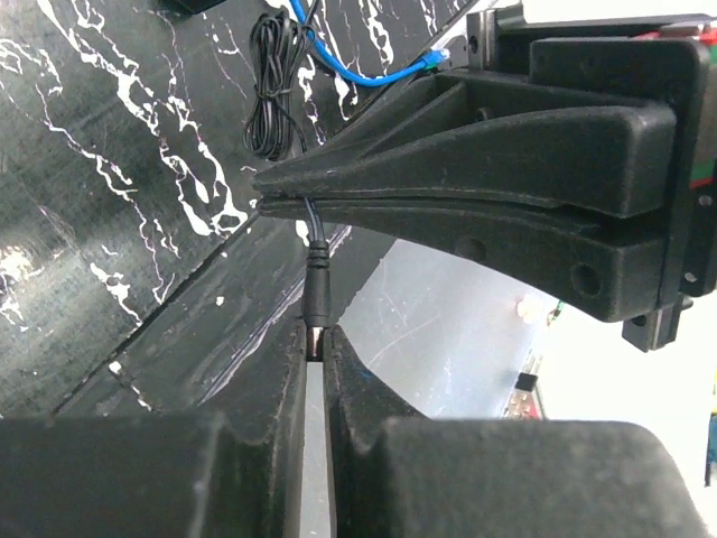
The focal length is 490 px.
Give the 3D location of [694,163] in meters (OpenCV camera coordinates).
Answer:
(0.068, -0.021, 0.103)

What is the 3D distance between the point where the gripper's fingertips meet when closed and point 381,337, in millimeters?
320

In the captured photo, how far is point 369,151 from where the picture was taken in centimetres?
15.7

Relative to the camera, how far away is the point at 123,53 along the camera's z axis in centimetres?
25.0

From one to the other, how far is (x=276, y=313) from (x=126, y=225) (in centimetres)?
12.7

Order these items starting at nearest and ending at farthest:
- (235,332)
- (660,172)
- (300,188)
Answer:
(660,172)
(300,188)
(235,332)

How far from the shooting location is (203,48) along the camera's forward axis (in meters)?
0.29

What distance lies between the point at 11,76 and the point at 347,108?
25.0 centimetres

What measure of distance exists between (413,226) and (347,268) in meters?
0.27

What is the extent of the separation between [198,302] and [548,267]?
23.0cm

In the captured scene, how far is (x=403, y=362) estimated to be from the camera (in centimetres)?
49.7

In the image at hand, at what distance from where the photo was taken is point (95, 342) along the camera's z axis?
24.7 centimetres

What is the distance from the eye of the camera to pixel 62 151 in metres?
0.23

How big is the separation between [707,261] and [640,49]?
51 millimetres

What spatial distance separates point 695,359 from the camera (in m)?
2.53

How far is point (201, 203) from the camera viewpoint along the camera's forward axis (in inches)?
11.62

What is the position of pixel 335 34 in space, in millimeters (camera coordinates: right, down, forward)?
(-19, -187, 386)

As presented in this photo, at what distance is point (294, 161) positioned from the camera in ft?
0.55

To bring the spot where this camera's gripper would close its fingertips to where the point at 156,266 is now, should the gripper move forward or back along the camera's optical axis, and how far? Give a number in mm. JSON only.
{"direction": "forward", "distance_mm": 124}

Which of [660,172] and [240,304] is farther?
[240,304]

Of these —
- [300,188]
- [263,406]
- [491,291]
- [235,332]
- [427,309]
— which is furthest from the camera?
[491,291]

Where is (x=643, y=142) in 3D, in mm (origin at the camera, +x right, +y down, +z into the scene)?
(55, -25, 98)

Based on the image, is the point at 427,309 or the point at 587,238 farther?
the point at 427,309

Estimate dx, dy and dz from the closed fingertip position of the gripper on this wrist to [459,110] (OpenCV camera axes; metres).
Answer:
(0.047, -0.071, 0.013)

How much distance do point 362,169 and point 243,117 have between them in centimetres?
20.3

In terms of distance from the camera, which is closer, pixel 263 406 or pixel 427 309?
pixel 263 406

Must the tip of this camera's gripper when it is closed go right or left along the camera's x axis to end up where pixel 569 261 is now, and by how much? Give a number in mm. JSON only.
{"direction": "right", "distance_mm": 65}
